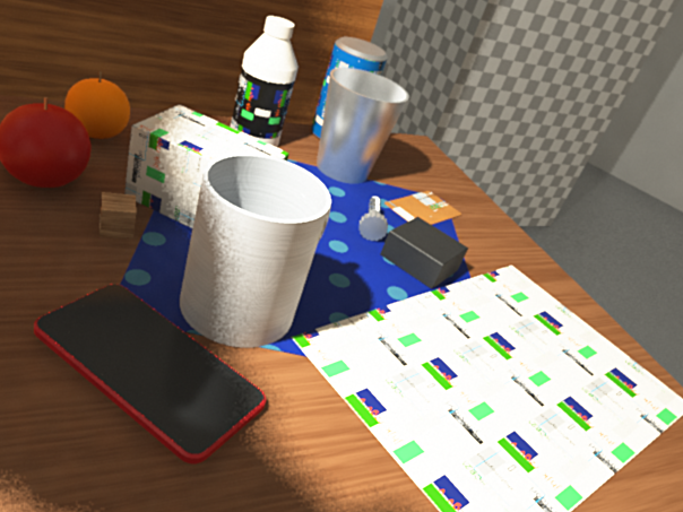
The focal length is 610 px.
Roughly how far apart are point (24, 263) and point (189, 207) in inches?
5.58

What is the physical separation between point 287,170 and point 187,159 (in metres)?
0.108

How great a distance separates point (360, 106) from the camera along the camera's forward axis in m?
0.641

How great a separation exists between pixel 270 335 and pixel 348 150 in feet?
0.963

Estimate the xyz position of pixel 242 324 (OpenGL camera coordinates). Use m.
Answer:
(-0.070, -0.049, -0.430)

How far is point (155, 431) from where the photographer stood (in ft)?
1.172

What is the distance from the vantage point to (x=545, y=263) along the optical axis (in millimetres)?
686

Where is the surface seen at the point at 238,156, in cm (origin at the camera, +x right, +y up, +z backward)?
(-7.5, 7.2, -44.0)

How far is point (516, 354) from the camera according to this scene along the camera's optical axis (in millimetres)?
533

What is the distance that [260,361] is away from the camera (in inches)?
17.26

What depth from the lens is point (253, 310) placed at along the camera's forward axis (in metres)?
0.424

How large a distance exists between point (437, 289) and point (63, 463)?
35.5 cm

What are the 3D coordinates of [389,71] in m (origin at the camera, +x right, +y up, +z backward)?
(0.185, 0.711, -2.366)

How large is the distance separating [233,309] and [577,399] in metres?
0.293

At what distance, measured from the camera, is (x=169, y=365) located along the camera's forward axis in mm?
398

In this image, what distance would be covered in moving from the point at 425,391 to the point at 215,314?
0.167 meters

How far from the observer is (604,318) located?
2.059 ft

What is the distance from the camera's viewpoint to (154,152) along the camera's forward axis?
0.520 meters
